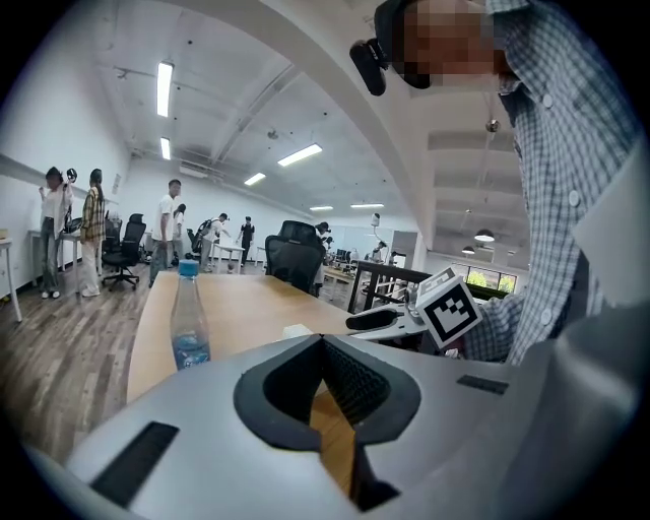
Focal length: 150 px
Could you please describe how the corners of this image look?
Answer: The corners are dark, with black vignetting around a wide fisheye-style view.
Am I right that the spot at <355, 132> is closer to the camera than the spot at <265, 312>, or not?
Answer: no
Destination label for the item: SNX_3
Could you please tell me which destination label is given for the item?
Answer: SNX_3
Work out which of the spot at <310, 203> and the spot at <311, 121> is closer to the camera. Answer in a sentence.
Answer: That would be the spot at <311, 121>.
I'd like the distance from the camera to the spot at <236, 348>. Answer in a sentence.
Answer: The spot at <236, 348> sits about 0.33 m away.
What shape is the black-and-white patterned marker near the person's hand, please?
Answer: Roughly square
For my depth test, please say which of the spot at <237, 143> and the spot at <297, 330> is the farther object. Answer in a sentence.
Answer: The spot at <237, 143> is the farther one.
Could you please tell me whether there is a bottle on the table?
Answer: Yes, there is.
